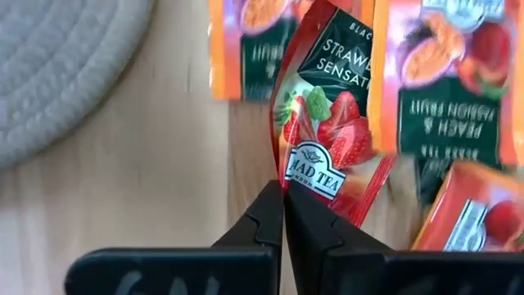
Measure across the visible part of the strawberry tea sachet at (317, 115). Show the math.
Real size ≈ 3.5 cm
Opposite edges: (271, 123), (365, 108)
Size in pixels = √((365 − 271)² + (123 − 108)²) = 95 px
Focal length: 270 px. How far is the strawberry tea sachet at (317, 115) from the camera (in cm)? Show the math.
Distance = focal length × real size ÷ size in pixels = 270 × 3.5 ÷ 95 = 9.9 cm
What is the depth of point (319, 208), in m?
0.081
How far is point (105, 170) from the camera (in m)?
0.097
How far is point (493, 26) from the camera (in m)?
0.095
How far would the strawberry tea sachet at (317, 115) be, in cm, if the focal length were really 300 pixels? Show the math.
Distance = focal length × real size ÷ size in pixels = 300 × 3.5 ÷ 95 = 11.1 cm
